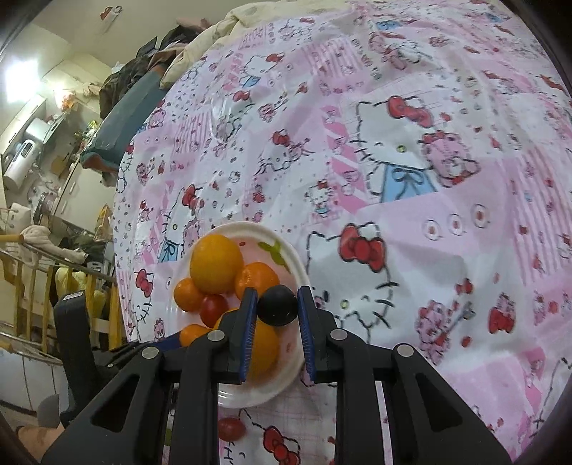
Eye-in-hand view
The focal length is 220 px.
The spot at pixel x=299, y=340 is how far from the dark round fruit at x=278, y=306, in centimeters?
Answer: That's roughly 7.2 centimeters.
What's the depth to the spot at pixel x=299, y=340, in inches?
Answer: About 6.7 inches.
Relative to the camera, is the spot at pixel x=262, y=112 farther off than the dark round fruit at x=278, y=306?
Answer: Yes.
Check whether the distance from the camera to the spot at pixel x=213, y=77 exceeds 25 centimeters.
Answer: Yes.
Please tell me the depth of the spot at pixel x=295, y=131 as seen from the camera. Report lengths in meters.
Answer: The spot at pixel x=295, y=131 sits about 0.254 meters away.
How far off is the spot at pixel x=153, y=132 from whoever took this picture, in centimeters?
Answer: That's 41.0 centimeters.
